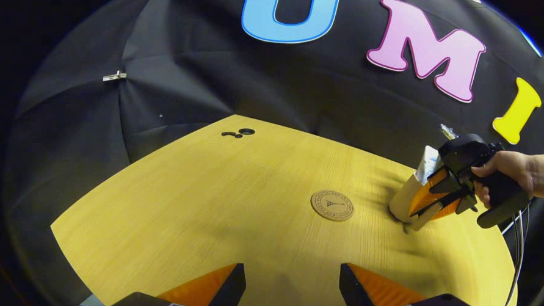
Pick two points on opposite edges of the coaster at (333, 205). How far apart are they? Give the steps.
Actual span ≈ 9.1 cm
Edges: (310, 198), (353, 212)
Span in the image = √((353 - 310)² + (212 - 198)²) = 45 px
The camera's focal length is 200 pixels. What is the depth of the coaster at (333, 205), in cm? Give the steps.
Depth = focal length · actual span / span in the image = 200 · 9.1 / 45 = 40.4 cm
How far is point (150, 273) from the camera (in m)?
0.18
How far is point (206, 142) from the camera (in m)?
0.49
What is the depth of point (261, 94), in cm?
59.9
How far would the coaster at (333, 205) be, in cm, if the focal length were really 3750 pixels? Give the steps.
Depth = focal length · actual span / span in the image = 3750 · 9.1 / 45 = 758.3 cm
